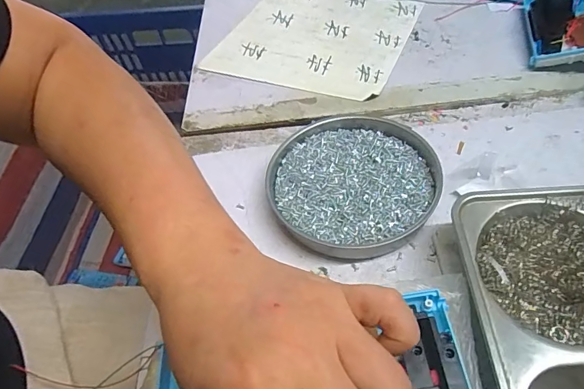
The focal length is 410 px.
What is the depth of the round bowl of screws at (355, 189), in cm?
34.2
